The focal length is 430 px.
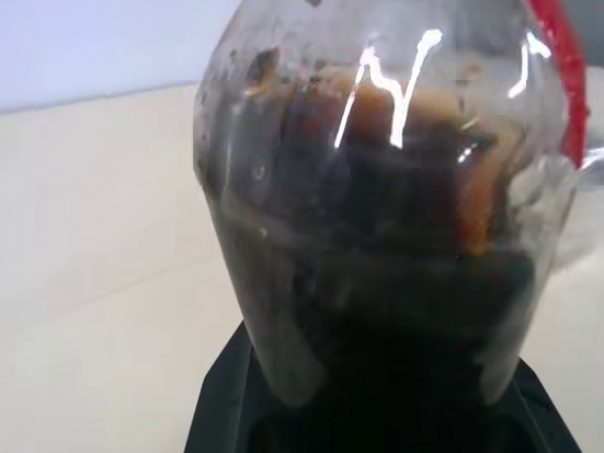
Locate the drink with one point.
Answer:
(391, 305)

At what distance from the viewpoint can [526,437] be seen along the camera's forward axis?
6.2 centimetres

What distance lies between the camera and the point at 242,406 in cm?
6.2

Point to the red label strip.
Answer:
(566, 63)

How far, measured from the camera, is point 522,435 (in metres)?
0.06

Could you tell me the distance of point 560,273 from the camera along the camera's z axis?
0.24 metres
